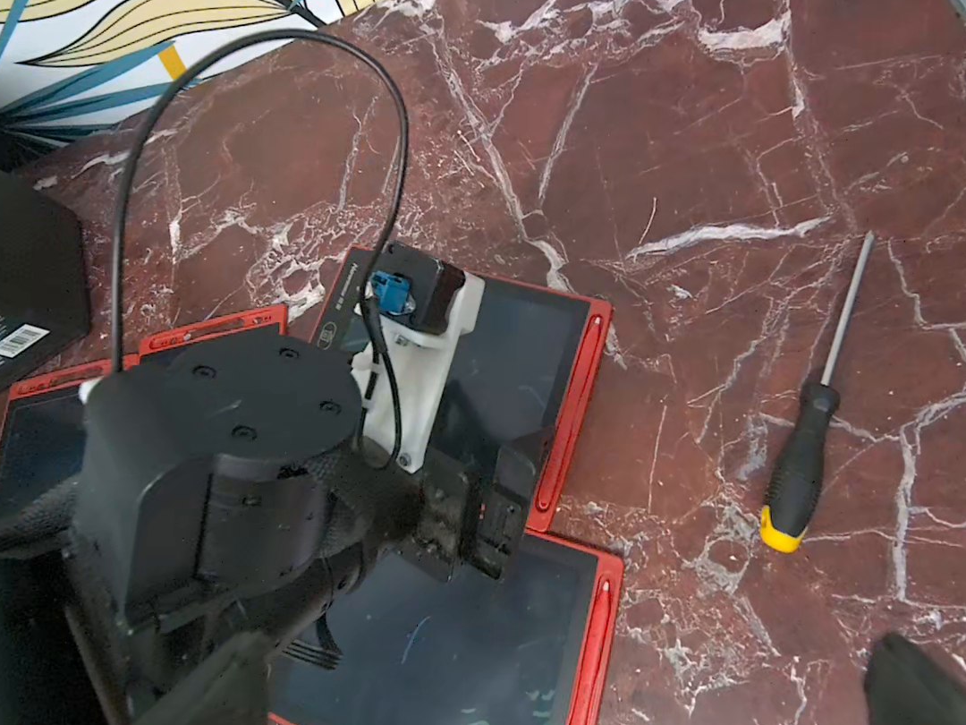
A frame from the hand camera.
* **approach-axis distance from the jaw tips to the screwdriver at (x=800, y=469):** 19.2 cm
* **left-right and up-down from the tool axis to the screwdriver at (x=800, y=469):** right by 12.5 cm; down by 12.1 cm
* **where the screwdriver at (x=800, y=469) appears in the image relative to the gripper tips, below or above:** above
